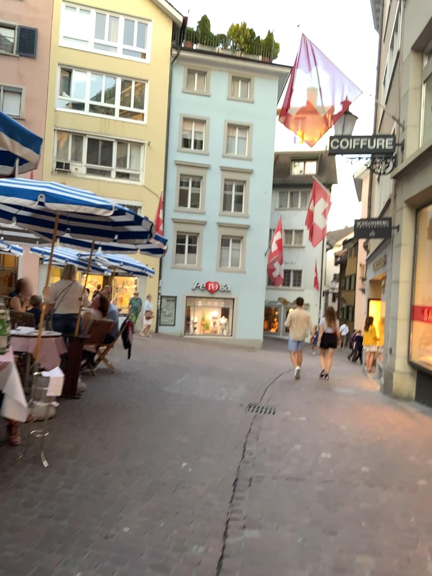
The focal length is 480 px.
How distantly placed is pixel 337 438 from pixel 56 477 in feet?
9.37

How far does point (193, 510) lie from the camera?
312cm

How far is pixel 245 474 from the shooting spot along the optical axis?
3877 millimetres

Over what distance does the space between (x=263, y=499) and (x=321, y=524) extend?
1.60 feet

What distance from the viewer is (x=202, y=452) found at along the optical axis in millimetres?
4332

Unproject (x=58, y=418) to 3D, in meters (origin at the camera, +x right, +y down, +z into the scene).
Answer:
(-1.58, 1.38, 4.87)

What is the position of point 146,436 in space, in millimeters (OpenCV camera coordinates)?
(-657, 1478, 4594)

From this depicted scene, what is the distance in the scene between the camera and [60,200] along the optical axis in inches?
166

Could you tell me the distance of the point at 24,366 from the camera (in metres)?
3.50

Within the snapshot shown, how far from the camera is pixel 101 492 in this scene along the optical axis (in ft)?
10.6

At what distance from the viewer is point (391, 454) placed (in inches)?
178

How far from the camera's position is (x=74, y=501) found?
3047mm

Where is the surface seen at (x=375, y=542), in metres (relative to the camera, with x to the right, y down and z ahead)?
(0.95, 1.54, 2.85)

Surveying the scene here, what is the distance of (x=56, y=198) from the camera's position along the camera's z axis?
164 inches
